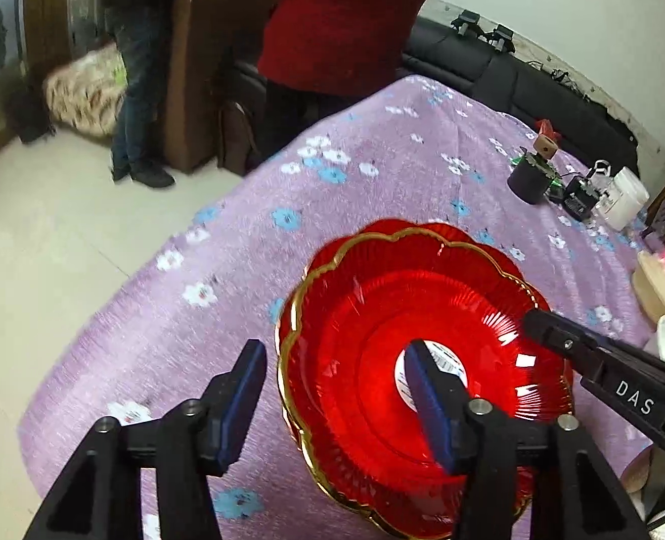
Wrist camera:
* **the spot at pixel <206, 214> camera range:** 23.3 cm
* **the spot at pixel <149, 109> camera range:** 96.3 cm
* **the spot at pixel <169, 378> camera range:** 15.3 cm
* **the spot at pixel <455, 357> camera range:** 16.0 cm
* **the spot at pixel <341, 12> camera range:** 53.9 cm
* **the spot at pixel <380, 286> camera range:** 17.0 cm
